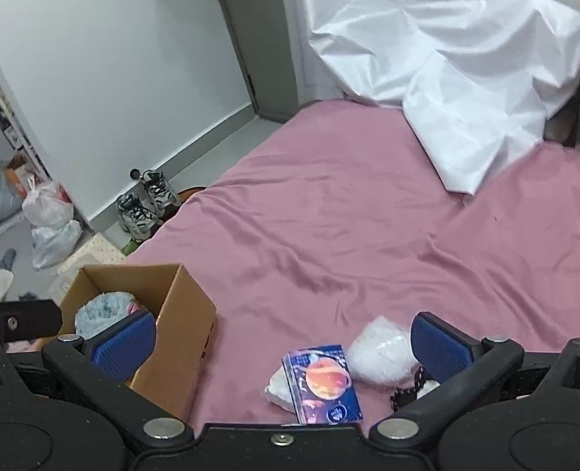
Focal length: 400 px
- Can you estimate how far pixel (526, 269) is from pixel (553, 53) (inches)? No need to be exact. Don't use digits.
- Sixteen inches
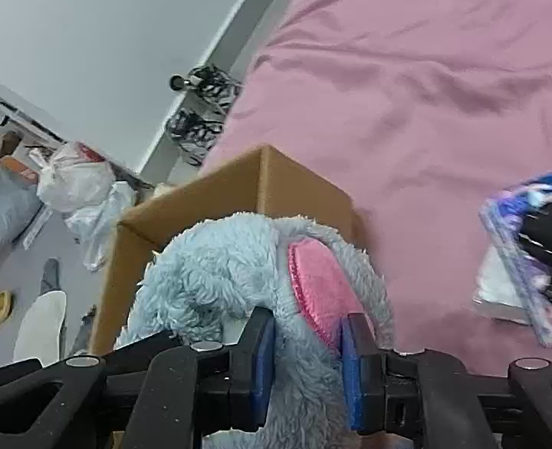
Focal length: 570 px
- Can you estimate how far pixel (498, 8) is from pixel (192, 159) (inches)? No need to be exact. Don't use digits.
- Forty-two inches
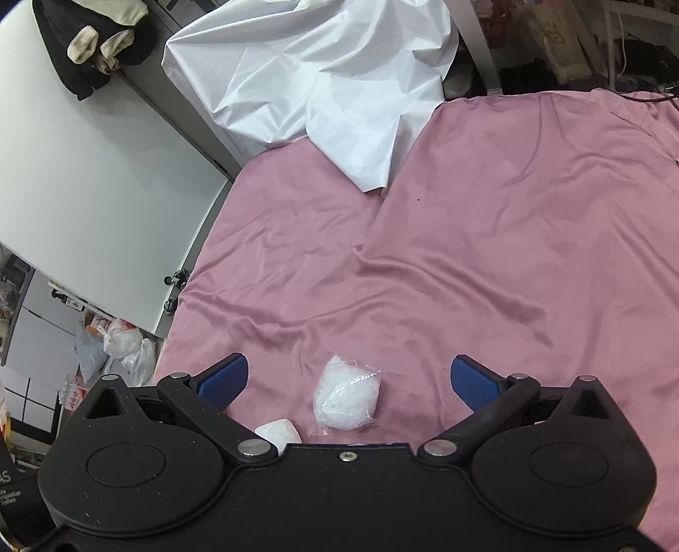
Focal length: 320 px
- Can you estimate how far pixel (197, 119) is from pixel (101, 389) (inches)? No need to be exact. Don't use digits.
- Sixty inches
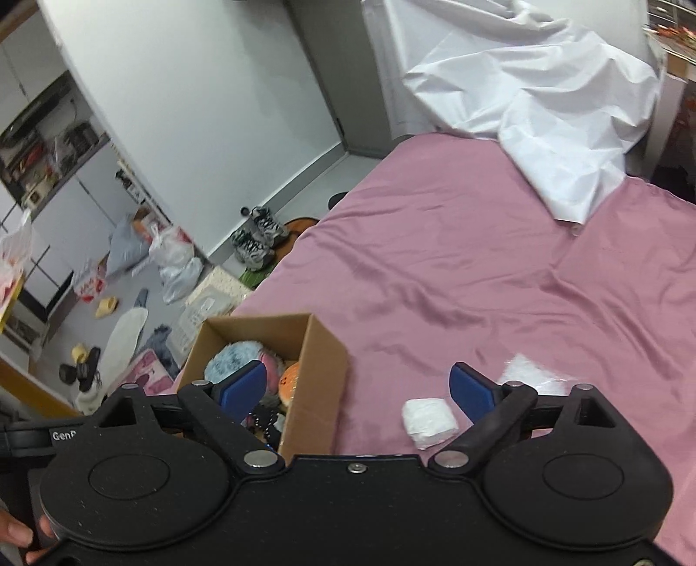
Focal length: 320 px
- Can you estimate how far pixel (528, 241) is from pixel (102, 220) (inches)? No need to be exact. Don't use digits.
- Ninety-nine inches
